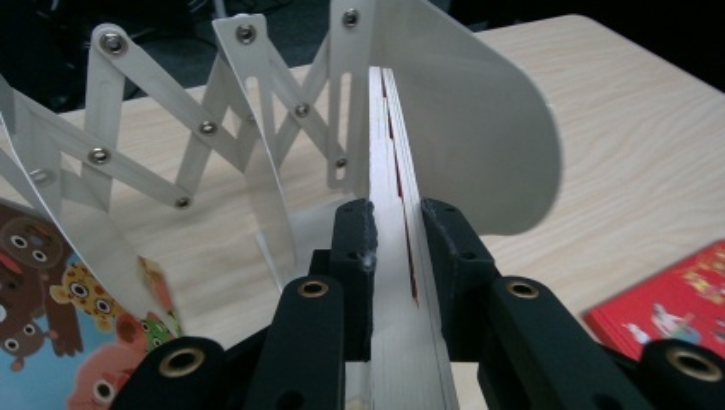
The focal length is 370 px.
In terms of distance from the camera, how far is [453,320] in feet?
0.258

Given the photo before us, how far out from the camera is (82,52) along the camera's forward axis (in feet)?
4.574

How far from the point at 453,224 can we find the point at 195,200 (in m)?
0.249

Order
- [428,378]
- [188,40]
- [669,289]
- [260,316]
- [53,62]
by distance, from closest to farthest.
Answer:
[428,378]
[260,316]
[669,289]
[53,62]
[188,40]

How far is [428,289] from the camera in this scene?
87mm

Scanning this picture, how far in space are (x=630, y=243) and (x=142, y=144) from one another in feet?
1.398

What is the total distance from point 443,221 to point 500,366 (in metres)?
0.036

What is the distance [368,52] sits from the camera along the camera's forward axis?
201mm

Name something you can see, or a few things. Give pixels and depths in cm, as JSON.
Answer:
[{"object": "picture book", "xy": [392, 282], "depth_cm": 8.8}, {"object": "white accordion book rack", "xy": [212, 128], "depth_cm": 20.3}]

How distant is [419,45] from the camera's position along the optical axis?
0.570 feet

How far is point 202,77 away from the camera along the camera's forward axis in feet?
4.994

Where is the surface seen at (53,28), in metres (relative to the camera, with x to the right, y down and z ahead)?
(-1.019, -0.586, 1.218)

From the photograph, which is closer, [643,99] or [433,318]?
[433,318]

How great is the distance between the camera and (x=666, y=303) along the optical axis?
0.852 ft

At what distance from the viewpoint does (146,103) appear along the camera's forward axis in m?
0.360

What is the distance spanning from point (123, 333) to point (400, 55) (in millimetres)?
194

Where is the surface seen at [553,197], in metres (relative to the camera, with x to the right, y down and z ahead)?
(0.072, -0.003, 0.139)

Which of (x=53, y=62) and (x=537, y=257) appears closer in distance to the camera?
(x=537, y=257)
